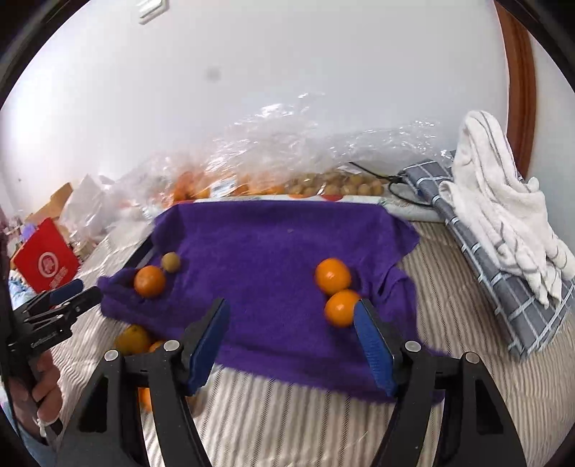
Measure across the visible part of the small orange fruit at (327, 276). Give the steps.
Physical size ≈ 3.2 cm
Edges: (316, 282), (347, 268)
Size in pixels = √((347 - 316)² + (282 - 268)²) = 34 px
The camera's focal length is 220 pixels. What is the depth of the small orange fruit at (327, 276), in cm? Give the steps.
Depth = focal length · physical size / size in pixels = 220 · 3.2 / 34 = 20.7 cm
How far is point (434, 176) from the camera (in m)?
0.263
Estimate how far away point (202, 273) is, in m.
0.255
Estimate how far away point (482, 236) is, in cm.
17.6
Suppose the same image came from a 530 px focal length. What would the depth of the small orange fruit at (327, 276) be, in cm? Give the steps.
Depth = focal length · physical size / size in pixels = 530 · 3.2 / 34 = 49.9 cm
